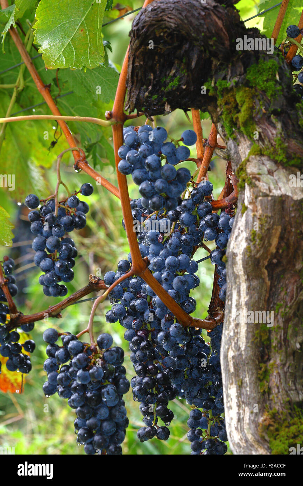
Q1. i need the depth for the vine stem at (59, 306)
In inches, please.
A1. The camera is 24.3 inches from the vine stem at (59, 306).

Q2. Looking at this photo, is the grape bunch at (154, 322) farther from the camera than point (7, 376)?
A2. no

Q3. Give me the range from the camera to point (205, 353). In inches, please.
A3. Approximately 22.2 inches.

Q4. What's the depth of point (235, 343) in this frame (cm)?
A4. I'd estimate 46.1 centimetres.

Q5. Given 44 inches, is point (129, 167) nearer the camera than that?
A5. yes

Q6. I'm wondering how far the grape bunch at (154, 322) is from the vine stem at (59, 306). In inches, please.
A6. Estimated: 4.4 inches.

